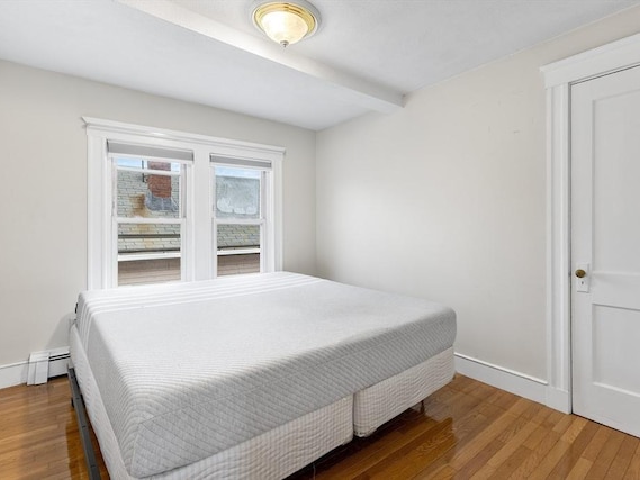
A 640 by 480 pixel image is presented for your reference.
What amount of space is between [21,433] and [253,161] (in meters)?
2.93

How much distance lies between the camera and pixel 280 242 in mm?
4084

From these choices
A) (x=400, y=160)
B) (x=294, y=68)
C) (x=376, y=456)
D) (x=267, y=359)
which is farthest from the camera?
(x=400, y=160)

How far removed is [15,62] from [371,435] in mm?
3726

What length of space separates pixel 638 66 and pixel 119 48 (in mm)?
3325

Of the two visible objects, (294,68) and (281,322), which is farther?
(294,68)

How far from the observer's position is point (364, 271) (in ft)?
12.2

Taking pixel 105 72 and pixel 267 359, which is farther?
pixel 105 72

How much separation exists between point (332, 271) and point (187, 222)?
1781 millimetres

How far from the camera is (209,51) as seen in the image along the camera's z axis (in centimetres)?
235

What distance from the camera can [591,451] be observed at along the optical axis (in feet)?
5.72

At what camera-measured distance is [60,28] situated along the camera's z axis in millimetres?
2198

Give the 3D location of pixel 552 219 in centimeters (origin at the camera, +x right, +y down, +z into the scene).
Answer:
(158, -14, 218)

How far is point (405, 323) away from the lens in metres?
1.89

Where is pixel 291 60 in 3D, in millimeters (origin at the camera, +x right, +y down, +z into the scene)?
(-205, -1337, 2466)

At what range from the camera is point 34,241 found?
275cm

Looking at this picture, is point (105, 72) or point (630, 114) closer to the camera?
point (630, 114)

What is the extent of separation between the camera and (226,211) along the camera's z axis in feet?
12.5

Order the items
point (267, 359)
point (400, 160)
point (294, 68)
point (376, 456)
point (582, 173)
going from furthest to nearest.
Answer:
point (400, 160) → point (294, 68) → point (582, 173) → point (376, 456) → point (267, 359)

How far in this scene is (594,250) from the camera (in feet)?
6.65

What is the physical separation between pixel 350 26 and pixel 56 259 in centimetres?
292

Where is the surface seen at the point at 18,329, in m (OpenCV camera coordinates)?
(-2.37, 0.71, 2.71)

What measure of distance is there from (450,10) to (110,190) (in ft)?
10.0
